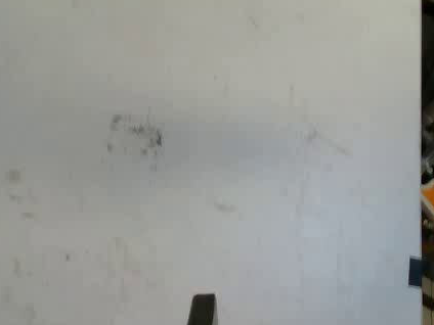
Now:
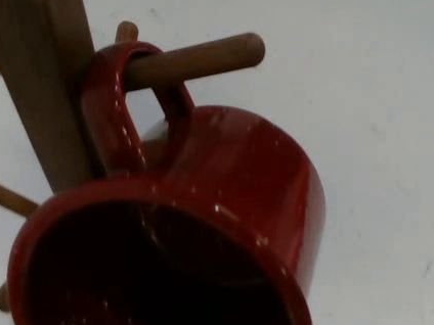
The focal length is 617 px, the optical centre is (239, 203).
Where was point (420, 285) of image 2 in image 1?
out of view
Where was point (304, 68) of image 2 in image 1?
out of view
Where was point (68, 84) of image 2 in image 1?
out of view
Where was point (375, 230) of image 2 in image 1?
out of view
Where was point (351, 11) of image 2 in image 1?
out of view
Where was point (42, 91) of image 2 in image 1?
out of view
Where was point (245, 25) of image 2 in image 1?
out of view
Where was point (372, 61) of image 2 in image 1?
out of view
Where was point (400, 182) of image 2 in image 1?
out of view
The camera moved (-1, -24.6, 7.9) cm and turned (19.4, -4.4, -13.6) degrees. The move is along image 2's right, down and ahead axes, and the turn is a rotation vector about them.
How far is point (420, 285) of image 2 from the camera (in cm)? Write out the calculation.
Match in image 1: out of view, so can't triangulate
Estimated depth ≈ 46.8 cm
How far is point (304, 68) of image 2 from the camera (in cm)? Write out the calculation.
Match in image 1: out of view, so can't triangulate
Estimated depth ≈ 57.1 cm
